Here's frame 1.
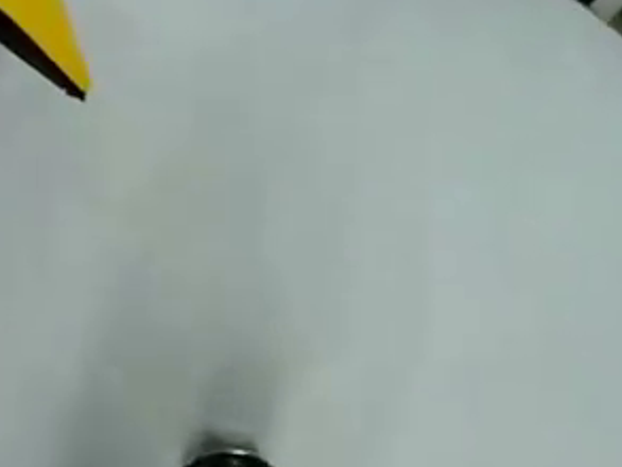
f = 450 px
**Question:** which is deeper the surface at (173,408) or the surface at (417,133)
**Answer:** the surface at (417,133)

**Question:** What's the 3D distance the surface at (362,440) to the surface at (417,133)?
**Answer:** 14.8 cm

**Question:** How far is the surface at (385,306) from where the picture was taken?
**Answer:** 19.1 cm

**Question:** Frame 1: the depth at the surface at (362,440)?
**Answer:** 17.2 cm

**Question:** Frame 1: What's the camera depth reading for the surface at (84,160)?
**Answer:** 18.1 cm

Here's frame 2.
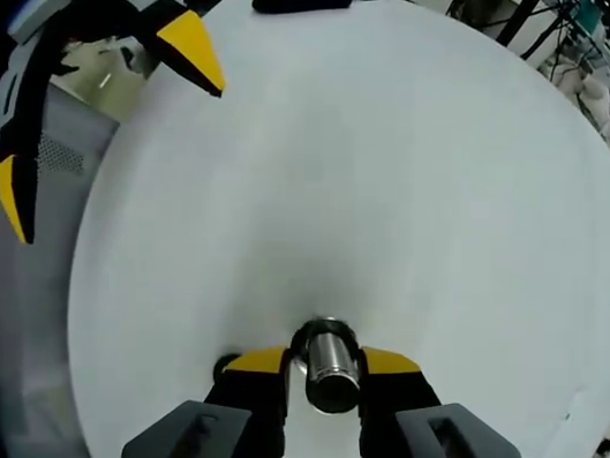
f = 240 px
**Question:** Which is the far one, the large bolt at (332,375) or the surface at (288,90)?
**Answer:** the surface at (288,90)

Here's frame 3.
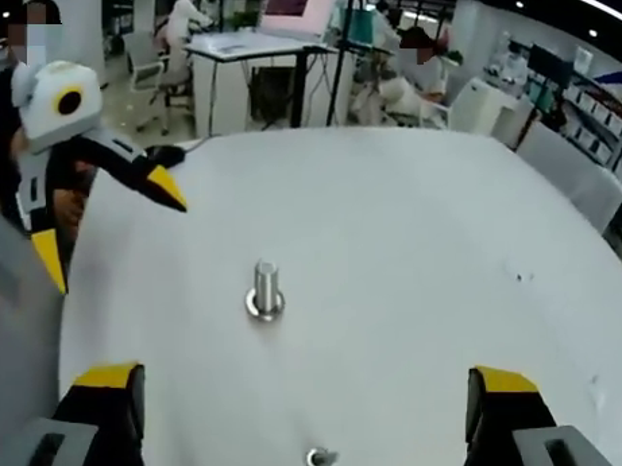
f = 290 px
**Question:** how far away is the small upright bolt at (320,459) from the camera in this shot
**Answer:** 17.2 cm

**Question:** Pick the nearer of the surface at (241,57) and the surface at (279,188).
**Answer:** the surface at (279,188)

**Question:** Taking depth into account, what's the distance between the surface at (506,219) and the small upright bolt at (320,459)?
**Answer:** 51.7 cm

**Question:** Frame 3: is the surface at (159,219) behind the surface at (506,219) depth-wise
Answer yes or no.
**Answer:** no

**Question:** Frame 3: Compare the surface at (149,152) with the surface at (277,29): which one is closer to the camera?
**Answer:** the surface at (149,152)

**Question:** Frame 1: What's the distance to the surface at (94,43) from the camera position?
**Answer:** 20.1 cm

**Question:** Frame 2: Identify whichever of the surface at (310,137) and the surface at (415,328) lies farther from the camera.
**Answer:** the surface at (310,137)

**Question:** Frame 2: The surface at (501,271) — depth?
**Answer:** 13.5 cm

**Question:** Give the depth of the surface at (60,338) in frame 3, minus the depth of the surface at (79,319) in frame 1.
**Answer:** 3.6 cm

